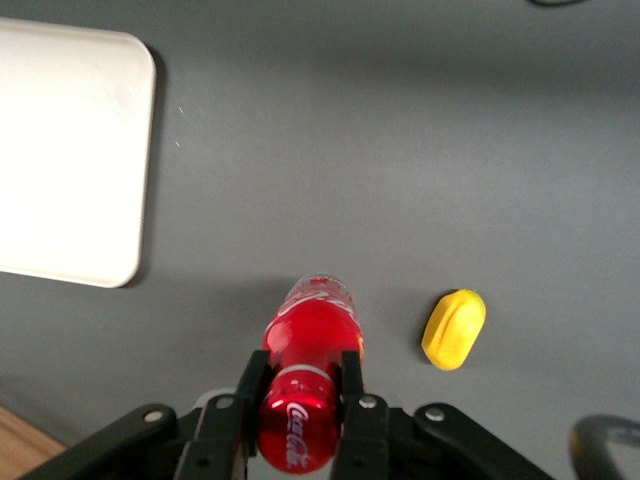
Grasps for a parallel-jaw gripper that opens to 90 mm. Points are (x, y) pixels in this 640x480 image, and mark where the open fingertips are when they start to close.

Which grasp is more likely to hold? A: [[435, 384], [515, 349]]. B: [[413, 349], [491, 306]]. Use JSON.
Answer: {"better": "B", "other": "misses"}

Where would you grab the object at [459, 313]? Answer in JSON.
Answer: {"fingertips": [[425, 300], [473, 349]]}

